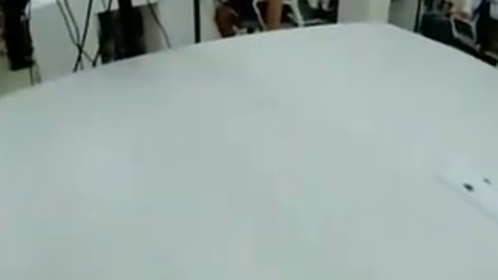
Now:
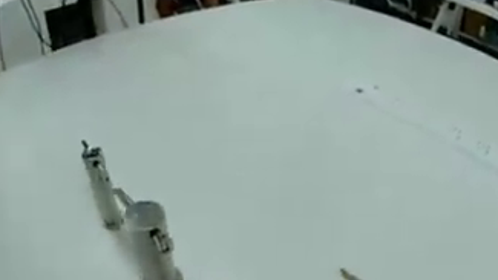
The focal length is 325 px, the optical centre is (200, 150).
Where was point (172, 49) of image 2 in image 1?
[221, 89]
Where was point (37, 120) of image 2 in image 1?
[21, 185]
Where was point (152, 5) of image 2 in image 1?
[210, 17]
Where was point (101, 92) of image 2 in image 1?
[113, 152]
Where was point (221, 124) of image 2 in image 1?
[276, 247]
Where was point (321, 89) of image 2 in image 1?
[419, 180]
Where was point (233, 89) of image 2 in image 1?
[300, 172]
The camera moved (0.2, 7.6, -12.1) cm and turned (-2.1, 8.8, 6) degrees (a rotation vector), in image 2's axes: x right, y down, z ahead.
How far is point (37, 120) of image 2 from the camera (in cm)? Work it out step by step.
In image 1: (21, 185)
Lens distortion: too large to triangulate
Estimated depth: about 34.9 cm
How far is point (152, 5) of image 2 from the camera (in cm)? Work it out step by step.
In image 1: (210, 17)
Lens distortion: too large to triangulate
Estimated depth: about 215.6 cm
